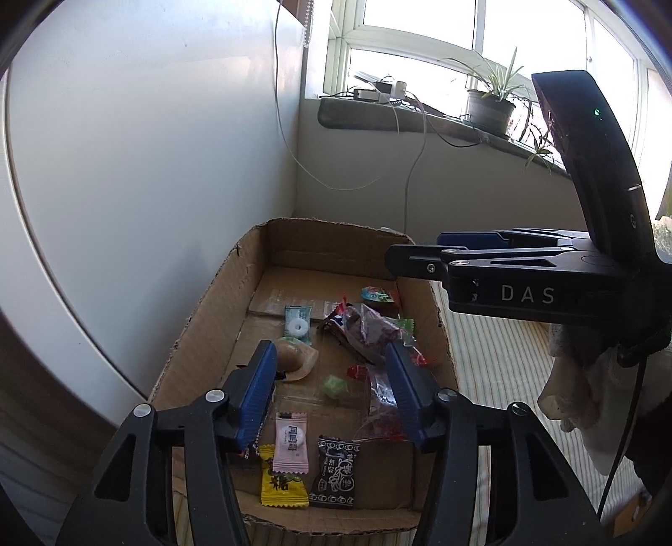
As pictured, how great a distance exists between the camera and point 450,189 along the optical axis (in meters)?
0.601

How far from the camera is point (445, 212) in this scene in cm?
64.4

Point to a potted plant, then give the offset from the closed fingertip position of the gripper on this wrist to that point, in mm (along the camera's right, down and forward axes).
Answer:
(491,105), offset (424, -494, 336)

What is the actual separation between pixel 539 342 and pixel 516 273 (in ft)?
0.899

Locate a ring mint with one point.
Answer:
(297, 321)

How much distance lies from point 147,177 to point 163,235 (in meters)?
0.057

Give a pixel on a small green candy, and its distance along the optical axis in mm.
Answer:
(333, 384), 190 mm

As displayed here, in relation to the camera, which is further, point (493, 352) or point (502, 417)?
point (493, 352)

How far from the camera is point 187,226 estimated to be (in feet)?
0.756

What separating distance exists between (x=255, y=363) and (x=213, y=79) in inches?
11.06

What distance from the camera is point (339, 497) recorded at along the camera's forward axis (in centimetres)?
11.9

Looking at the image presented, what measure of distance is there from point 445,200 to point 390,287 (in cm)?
46.4

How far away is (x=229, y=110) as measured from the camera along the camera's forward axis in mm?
248

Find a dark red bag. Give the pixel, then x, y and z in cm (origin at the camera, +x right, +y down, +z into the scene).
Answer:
(369, 332), at (3.0, 4.1, 19.8)

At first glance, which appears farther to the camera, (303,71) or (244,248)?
(303,71)

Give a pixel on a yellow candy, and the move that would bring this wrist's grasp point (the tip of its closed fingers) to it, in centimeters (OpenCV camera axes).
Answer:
(279, 483), offset (-3.1, 8.9, -1.2)

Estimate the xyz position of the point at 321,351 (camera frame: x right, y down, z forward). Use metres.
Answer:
(-0.009, 0.062, 0.218)

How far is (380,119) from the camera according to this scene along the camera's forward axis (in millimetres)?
529

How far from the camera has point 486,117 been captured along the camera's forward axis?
0.500 meters

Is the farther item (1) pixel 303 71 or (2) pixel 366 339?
(1) pixel 303 71

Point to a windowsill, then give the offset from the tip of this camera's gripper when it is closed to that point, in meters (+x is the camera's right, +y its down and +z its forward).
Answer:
(420,118), offset (0.215, -0.423, 0.377)

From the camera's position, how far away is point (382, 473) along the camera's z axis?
0.138m

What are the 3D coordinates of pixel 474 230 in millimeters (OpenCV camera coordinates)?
(415, -143, 659)
